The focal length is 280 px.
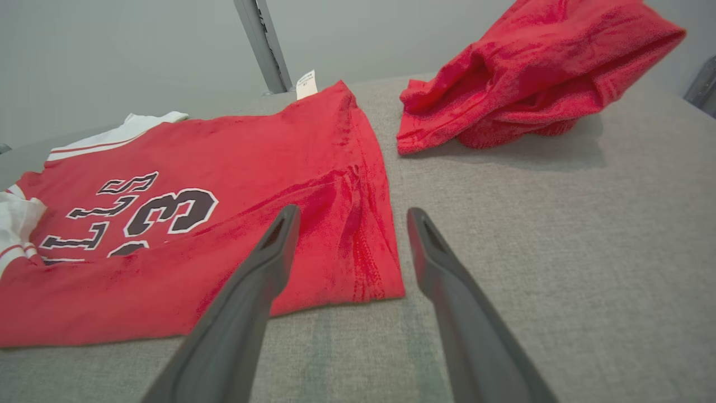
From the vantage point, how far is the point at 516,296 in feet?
0.473

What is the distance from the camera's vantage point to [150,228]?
0.690ft

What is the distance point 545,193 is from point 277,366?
0.197 meters

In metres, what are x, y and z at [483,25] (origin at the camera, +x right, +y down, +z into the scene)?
(0.266, -0.368, 0.567)

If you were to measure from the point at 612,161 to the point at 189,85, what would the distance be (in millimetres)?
832

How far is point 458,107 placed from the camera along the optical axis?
20.1 cm

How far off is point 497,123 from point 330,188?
12.8 cm

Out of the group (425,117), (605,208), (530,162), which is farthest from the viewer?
(425,117)

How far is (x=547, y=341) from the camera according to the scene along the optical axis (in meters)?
0.129

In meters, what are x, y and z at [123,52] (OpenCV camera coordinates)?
(-0.559, -0.352, 0.629)

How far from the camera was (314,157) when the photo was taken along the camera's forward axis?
0.235 metres

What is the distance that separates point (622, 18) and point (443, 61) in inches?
21.22

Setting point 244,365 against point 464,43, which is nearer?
point 244,365

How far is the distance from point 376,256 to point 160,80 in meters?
0.802

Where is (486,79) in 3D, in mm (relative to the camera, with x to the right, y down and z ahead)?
(92, -86, 193)

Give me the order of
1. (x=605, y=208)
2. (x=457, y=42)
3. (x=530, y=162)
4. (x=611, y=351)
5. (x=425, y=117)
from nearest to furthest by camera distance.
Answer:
(x=611, y=351) → (x=605, y=208) → (x=530, y=162) → (x=425, y=117) → (x=457, y=42)

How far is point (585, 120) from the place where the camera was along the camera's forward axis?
230 mm

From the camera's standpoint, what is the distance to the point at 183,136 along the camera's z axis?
29.4 cm

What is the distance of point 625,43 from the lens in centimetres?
14.0

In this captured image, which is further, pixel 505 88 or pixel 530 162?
pixel 530 162

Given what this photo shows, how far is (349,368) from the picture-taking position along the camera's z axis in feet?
0.440

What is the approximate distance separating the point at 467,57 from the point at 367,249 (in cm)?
15.6

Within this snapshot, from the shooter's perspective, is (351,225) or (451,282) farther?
(351,225)
